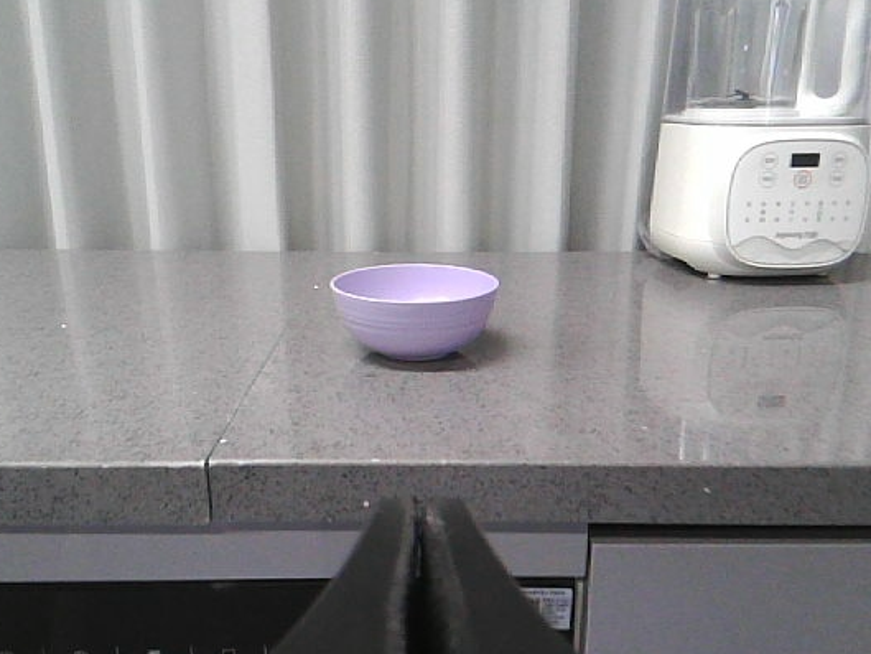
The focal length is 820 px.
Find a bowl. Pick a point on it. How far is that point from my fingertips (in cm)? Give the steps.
Where the fingertips would meet: at (422, 559), depth ≈ 12.0 cm
Bowl: at (407, 310), depth ≈ 58.3 cm
Ahead = object depth - fingertip depth = 58.3 - 12.0 = 46.3 cm
Right of the fingertips ≈ -1.1 cm
Down from the fingertips ≈ -6.2 cm
Straight-line distance = √(ahead² + right² + down²) = √(46.3² + (-1.1)² + (-6.2)²) = 46.7 cm
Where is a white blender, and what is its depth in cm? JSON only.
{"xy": [761, 170], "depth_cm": 82.6}
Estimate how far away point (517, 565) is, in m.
0.50
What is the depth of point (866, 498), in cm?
47.1
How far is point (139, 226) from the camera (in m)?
1.10
